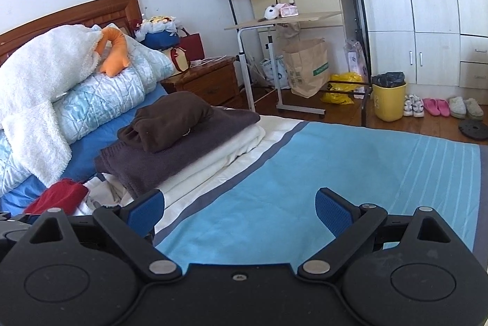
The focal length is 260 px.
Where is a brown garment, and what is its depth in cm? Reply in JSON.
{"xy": [158, 124], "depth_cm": 49.0}
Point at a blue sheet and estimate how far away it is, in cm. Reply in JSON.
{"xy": [80, 168], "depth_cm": 64.0}
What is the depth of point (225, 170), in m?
0.59
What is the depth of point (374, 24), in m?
1.42
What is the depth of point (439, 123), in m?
1.21
